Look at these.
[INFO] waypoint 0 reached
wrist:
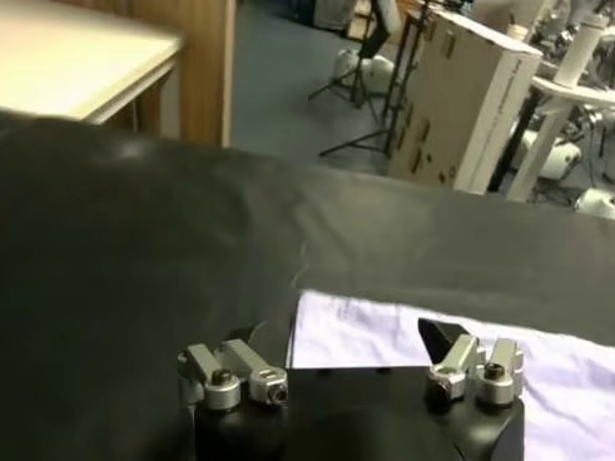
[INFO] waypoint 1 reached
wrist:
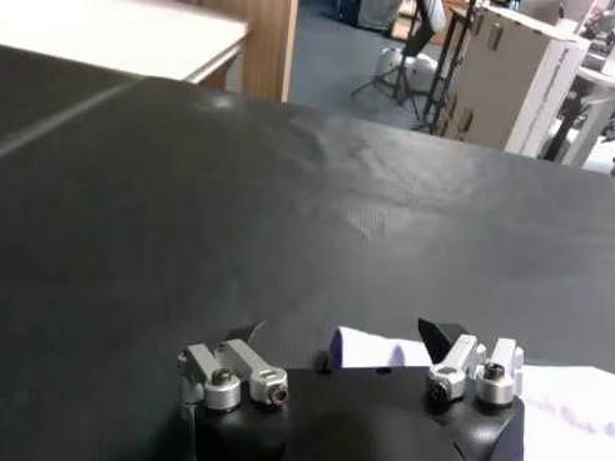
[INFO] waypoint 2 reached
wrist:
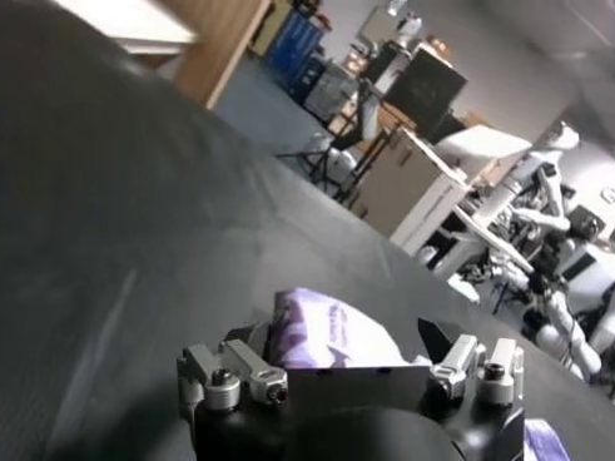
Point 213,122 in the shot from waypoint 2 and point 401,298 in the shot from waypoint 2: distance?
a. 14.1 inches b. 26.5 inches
a. 14.1 inches

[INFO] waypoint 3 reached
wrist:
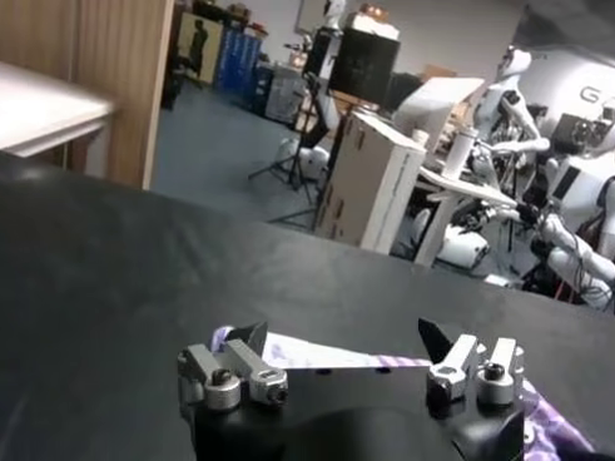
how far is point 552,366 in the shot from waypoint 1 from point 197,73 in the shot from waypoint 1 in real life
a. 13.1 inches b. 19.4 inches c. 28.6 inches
c. 28.6 inches

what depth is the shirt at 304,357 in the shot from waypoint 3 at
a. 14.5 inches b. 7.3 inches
a. 14.5 inches

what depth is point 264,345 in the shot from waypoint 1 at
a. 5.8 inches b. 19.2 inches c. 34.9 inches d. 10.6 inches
d. 10.6 inches

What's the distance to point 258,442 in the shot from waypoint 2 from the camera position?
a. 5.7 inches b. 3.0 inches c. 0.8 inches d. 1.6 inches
a. 5.7 inches

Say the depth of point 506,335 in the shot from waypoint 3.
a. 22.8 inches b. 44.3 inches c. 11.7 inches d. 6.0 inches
a. 22.8 inches

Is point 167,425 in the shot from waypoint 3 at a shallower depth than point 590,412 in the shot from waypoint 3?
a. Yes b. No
a. Yes

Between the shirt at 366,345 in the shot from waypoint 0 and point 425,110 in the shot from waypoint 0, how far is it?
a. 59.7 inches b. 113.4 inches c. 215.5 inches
a. 59.7 inches

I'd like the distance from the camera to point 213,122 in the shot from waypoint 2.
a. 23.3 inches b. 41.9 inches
a. 23.3 inches

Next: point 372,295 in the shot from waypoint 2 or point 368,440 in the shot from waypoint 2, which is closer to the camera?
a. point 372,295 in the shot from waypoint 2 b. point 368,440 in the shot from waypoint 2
b. point 368,440 in the shot from waypoint 2

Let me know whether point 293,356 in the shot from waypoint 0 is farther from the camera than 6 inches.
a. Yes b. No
a. Yes

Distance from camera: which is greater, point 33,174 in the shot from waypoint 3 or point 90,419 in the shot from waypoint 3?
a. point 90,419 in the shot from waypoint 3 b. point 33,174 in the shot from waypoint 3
b. point 33,174 in the shot from waypoint 3

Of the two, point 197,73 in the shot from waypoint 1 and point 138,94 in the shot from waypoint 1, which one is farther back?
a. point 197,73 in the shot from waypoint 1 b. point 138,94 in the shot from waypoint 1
a. point 197,73 in the shot from waypoint 1

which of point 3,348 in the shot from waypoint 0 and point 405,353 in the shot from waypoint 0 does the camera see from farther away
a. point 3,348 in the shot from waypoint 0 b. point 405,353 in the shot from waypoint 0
b. point 405,353 in the shot from waypoint 0

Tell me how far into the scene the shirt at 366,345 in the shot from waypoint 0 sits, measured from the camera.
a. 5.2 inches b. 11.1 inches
b. 11.1 inches

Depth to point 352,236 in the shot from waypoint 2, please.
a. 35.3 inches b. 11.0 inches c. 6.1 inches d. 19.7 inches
d. 19.7 inches

